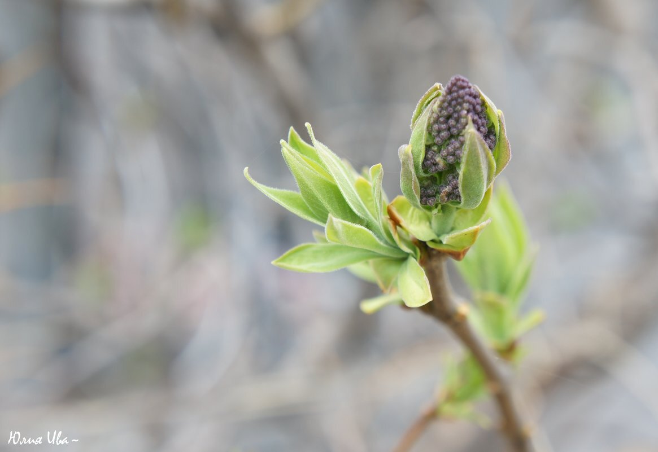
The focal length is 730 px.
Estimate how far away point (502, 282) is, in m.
0.152
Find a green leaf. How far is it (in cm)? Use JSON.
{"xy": [322, 257], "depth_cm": 11.5}
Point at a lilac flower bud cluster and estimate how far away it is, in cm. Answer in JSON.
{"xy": [452, 139], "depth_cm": 10.3}
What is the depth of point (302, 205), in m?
0.117
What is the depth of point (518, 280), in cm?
14.8
